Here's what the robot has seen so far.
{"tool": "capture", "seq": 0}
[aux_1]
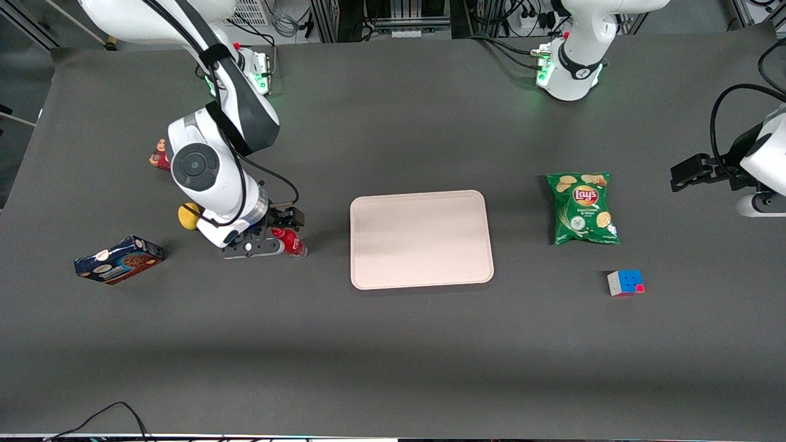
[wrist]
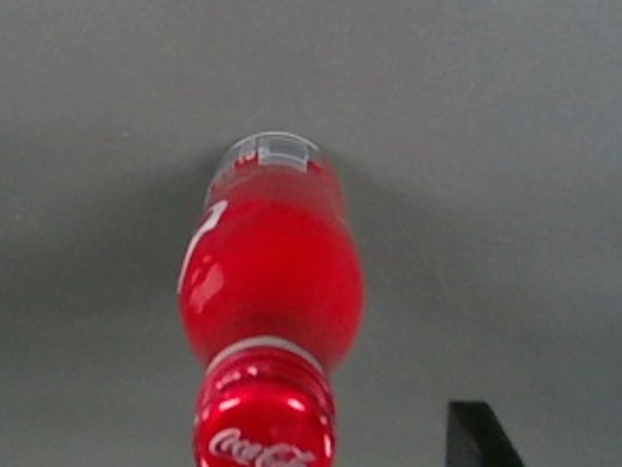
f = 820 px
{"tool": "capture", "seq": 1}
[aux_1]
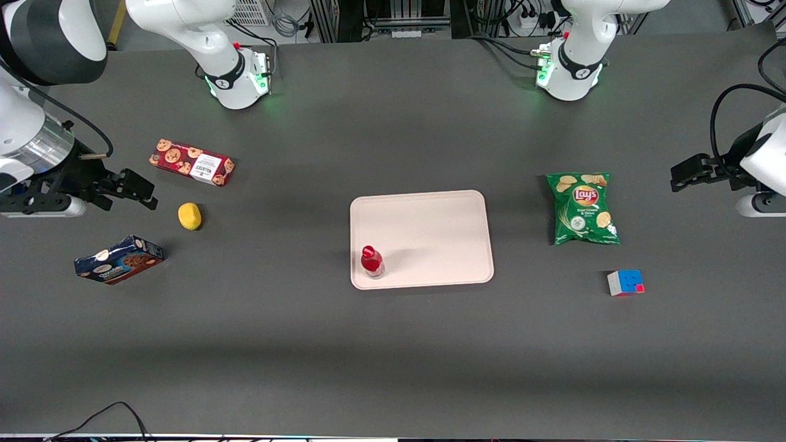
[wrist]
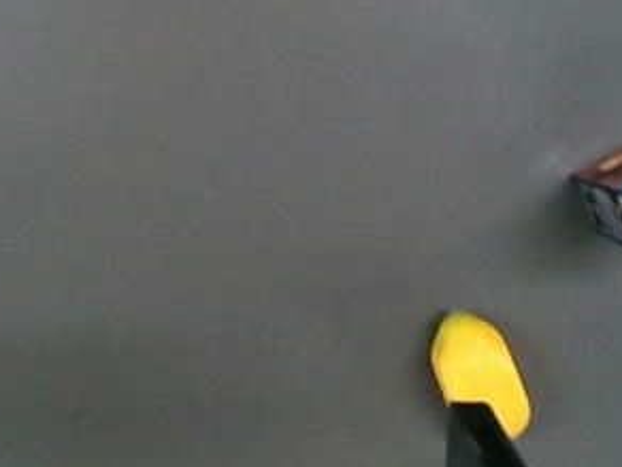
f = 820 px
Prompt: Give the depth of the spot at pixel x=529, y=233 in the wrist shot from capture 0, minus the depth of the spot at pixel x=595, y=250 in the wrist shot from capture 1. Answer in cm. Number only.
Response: -20.0

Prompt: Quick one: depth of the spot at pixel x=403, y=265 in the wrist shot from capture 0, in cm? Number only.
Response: 34.4

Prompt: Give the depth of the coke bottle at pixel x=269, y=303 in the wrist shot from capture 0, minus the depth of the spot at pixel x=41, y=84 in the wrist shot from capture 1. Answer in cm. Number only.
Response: -30.7

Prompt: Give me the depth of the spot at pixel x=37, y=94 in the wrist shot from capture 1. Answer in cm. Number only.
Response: 51.8

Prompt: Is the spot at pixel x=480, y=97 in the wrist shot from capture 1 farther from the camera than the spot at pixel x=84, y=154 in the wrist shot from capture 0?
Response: Yes

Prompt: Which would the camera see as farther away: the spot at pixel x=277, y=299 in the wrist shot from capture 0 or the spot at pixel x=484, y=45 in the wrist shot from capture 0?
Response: spot at pixel x=484, y=45 in the wrist shot from capture 0

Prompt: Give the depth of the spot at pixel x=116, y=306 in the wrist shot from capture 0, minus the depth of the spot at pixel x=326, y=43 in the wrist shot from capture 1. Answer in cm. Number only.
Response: -17.7

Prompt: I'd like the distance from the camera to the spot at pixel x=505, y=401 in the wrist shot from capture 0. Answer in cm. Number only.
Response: 36.5

